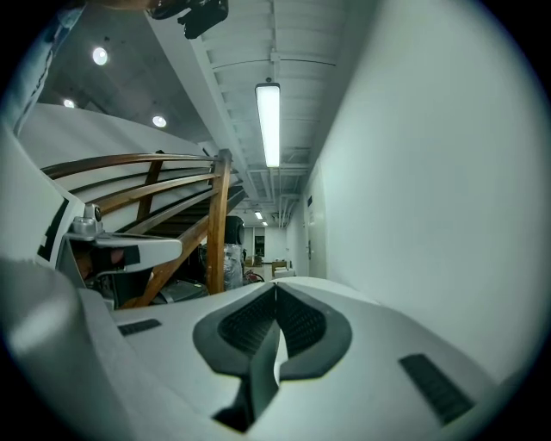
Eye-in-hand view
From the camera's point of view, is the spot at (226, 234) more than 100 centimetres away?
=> Yes.
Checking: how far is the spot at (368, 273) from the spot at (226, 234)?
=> Roughly 234.9 centimetres in a straight line.
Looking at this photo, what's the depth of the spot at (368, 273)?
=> The camera is 59.1 centimetres from the spot at (368, 273).
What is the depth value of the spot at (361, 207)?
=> It's 68.6 centimetres away.
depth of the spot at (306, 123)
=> It's roughly 128.8 centimetres from the lens.
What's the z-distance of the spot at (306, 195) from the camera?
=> Roughly 210.6 centimetres from the viewpoint.
